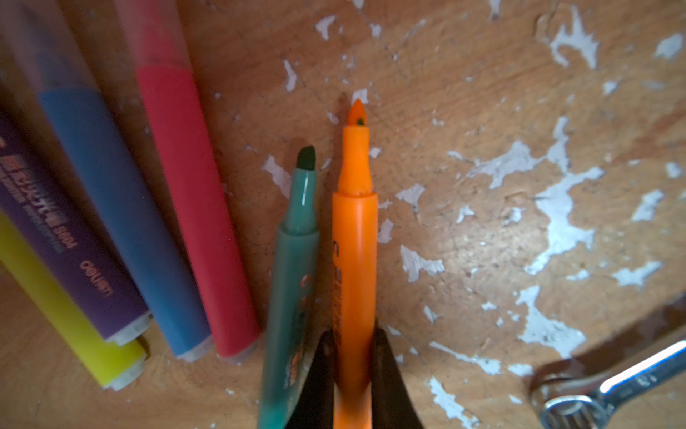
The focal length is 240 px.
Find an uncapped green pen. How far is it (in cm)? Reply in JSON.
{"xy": [296, 260], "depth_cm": 8.0}
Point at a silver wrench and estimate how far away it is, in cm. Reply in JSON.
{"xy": [612, 383], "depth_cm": 8.4}
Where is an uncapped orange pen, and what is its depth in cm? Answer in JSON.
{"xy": [355, 238], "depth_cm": 7.4}
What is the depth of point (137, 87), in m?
0.085
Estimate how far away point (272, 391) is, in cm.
9.2
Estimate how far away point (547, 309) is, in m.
0.088
